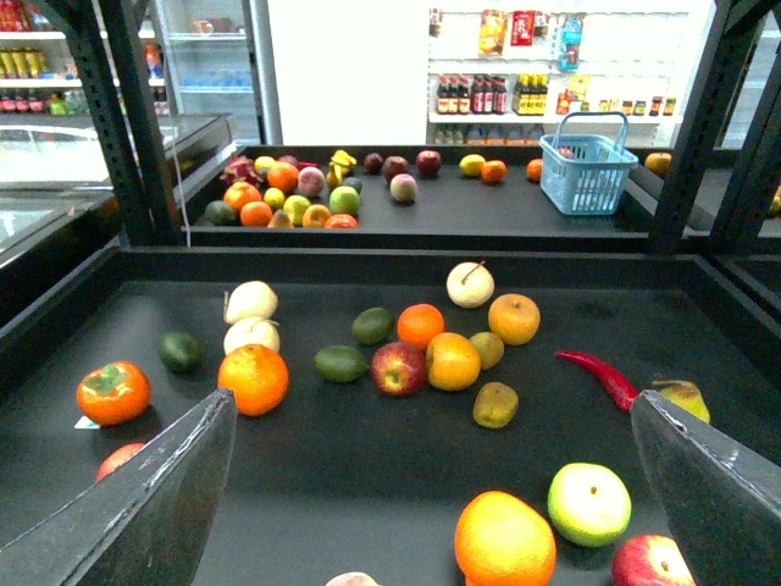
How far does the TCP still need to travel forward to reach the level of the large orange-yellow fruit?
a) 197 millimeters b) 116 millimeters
a
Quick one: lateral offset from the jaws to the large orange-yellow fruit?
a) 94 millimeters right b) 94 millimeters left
a
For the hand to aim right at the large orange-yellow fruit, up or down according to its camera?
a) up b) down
b
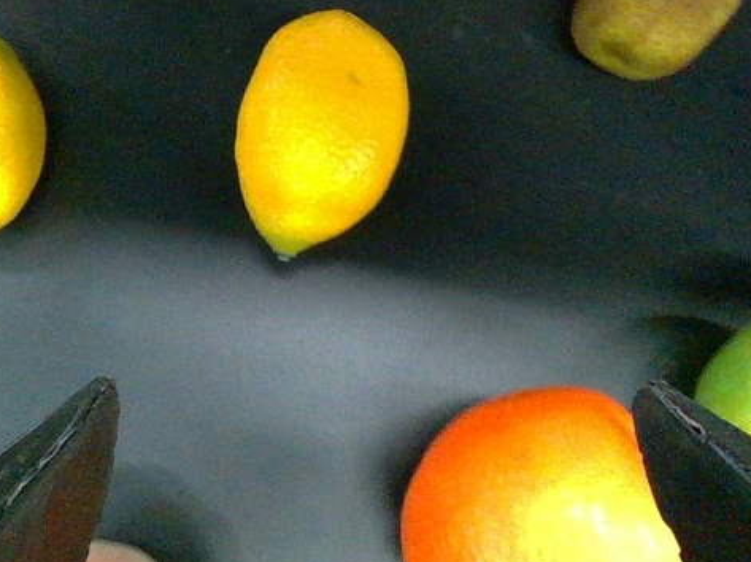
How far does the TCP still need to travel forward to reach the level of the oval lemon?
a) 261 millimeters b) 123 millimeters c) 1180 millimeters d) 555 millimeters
b
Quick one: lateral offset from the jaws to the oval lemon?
8 millimeters left.
